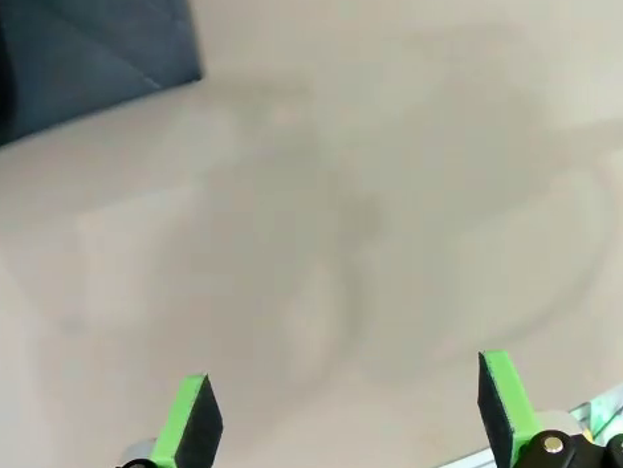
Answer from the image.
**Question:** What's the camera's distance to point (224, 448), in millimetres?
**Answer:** 403

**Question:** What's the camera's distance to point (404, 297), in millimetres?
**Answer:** 405

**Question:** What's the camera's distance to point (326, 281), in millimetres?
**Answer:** 392

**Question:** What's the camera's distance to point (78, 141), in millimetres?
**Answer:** 342

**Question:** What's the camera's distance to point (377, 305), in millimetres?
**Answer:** 402

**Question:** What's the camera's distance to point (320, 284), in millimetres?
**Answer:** 391

